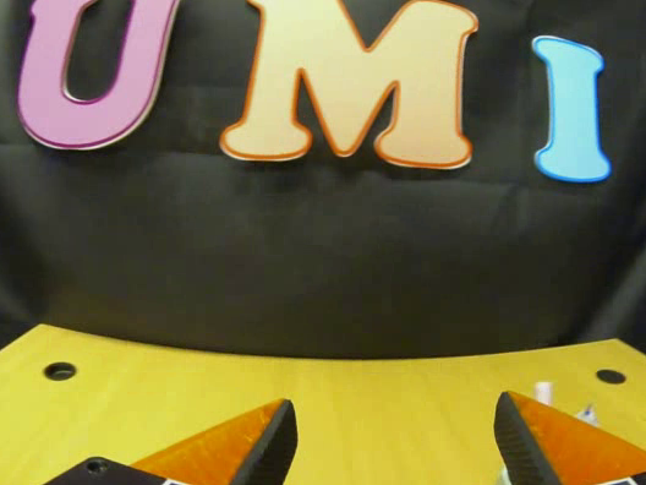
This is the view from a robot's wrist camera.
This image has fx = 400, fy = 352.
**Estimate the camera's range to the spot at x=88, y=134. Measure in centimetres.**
Approx. 45.3 centimetres

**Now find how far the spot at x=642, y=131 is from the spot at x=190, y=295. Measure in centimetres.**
Approx. 85.6 centimetres

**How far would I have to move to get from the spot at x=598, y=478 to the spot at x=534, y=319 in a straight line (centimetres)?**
Approx. 61.3 centimetres

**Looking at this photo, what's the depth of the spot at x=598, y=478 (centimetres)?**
Approx. 6.3 centimetres

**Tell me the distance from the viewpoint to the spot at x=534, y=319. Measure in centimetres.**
Approx. 59.4 centimetres

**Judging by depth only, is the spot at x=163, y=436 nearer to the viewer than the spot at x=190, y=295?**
Yes

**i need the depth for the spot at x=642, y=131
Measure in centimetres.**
Approx. 53.6 centimetres

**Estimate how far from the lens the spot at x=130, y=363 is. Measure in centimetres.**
Approx. 49.8 centimetres

